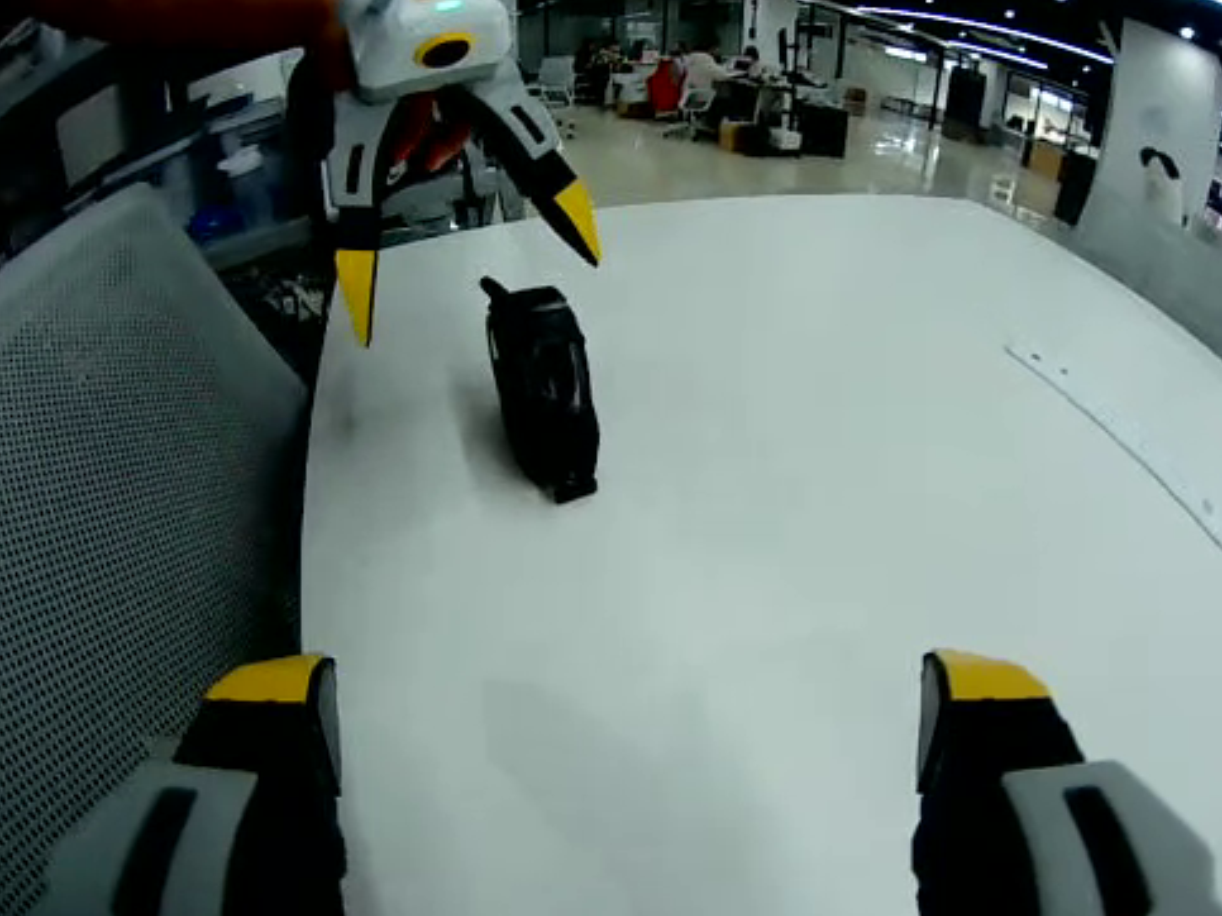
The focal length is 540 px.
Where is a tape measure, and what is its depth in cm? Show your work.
Location: (542, 390)
Endpoints: (528, 290), (560, 503)
Apparent size = √((560 - 528)² + (503 - 290)²) = 215 px
True size ≈ 11.2 cm
Distance = focal length · true size / apparent size = 540 · 11.2 / 215 = 28.1 cm
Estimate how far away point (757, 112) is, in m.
4.027
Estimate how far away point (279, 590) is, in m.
0.236
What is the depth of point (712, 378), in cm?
36.2
